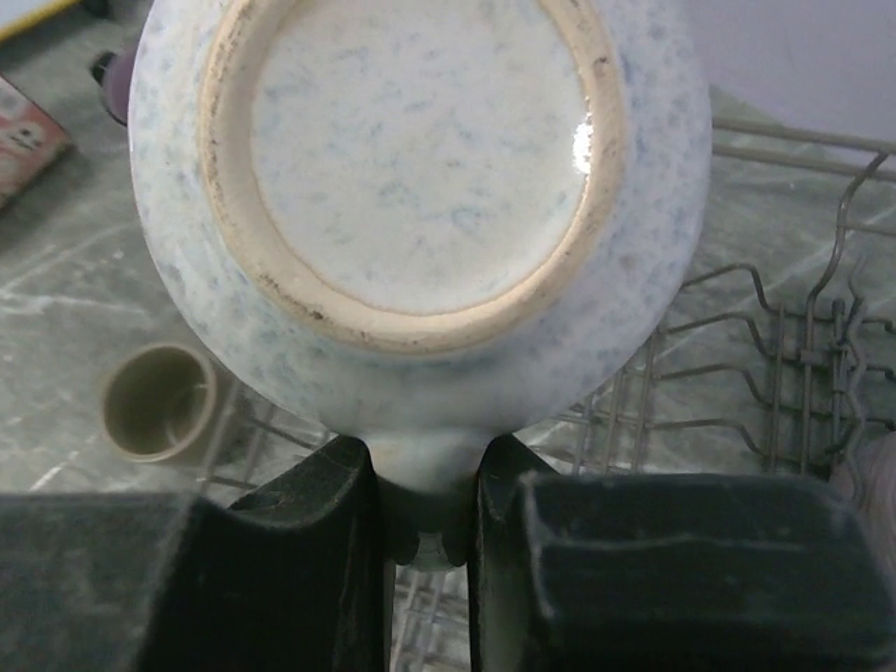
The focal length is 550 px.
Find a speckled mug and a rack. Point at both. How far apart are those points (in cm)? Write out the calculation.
Speckled mug: pixel (422, 213), depth ~ 7.7 cm
Rack: pixel (807, 364), depth ~ 30.7 cm
Gap across the image ~ 20.5 cm
Depth gap = 30.7 - 7.7 = 23.0 cm
Distance = sqrt(gap across the image**2 + depth gap**2) = sqrt(20.5**2 + 23.0**2) = 30.8 cm
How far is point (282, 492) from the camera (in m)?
0.078
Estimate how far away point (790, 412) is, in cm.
30.2
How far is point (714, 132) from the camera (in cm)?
37.7
